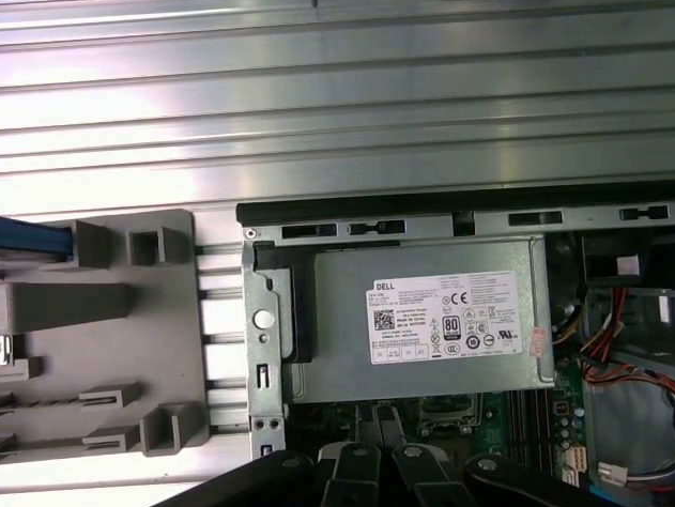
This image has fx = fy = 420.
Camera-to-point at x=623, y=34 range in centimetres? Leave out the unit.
38.1
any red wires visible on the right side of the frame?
yes, on the right
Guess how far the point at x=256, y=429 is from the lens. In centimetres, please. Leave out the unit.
19.7
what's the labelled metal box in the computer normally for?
supplying power to the computer
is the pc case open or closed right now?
open, internals exposed
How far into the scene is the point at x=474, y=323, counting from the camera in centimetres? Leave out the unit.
21.4
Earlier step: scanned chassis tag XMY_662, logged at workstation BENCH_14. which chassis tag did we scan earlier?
XMY_662
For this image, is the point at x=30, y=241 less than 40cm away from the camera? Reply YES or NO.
YES
